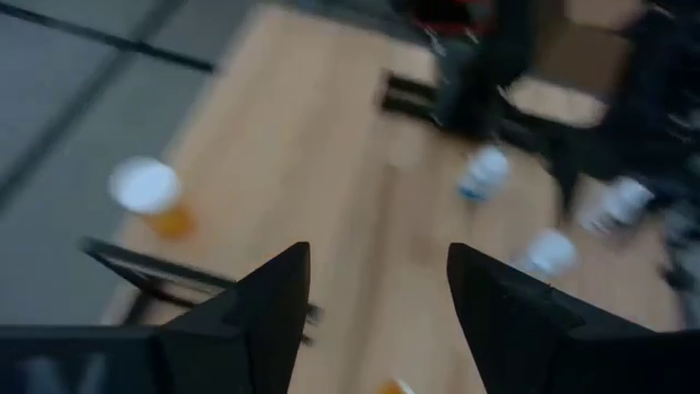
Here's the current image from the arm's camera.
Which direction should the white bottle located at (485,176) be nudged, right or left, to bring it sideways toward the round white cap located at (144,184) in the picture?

left

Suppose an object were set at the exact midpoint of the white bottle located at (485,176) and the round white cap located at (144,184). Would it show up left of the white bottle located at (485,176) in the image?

yes

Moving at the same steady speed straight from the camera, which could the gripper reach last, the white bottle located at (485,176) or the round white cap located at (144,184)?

the white bottle

